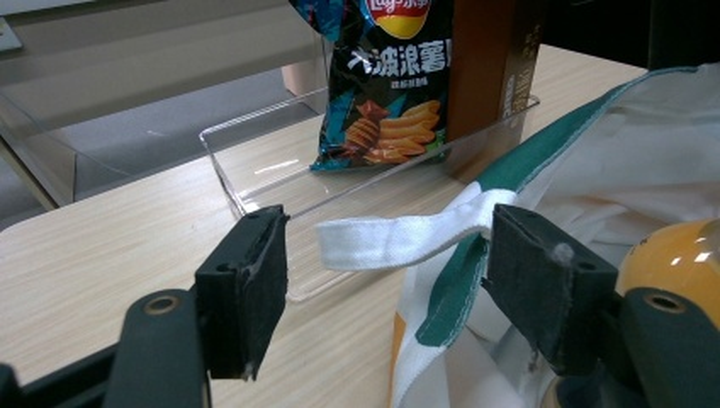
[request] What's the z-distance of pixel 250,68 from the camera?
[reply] Roughly 58.4 inches
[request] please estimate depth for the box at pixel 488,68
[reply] Roughly 10.8 inches
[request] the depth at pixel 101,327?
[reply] Roughly 10.5 inches
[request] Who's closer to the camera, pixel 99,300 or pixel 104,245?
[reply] Pixel 99,300
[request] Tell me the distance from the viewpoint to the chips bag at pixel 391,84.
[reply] Roughly 11.7 inches
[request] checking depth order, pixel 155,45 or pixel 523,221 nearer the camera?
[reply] Pixel 523,221
